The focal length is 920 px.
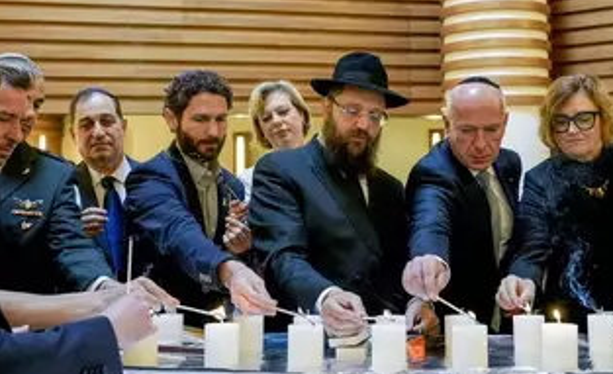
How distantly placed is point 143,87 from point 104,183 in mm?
5038

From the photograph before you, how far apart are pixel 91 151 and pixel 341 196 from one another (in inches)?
66.9

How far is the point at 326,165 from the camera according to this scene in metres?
2.89

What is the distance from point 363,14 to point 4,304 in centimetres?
761

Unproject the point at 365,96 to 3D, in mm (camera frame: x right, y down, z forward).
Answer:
(182, -279, 2830)

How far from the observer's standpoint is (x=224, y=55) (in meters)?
9.31

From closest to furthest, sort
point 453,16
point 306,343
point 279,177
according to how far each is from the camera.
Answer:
point 306,343
point 279,177
point 453,16

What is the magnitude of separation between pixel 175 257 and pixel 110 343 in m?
1.37

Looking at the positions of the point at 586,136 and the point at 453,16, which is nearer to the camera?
the point at 586,136

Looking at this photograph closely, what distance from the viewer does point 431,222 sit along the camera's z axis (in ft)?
9.05

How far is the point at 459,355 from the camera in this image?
1930 millimetres

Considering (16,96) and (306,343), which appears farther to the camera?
(16,96)

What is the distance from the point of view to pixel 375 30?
9400 mm

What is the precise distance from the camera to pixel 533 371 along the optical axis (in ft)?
5.90

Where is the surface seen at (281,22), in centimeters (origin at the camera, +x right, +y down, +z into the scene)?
(-25, -168, 940)

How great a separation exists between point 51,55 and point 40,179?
20.7ft

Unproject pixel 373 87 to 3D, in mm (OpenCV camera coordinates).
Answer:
(203, -304, 2779)

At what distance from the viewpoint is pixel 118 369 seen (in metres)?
1.72

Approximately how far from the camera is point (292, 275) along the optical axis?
2.59m

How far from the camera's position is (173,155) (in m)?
3.52

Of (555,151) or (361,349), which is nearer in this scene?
(361,349)

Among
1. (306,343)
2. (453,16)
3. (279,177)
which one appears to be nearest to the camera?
(306,343)

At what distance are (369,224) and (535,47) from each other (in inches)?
223
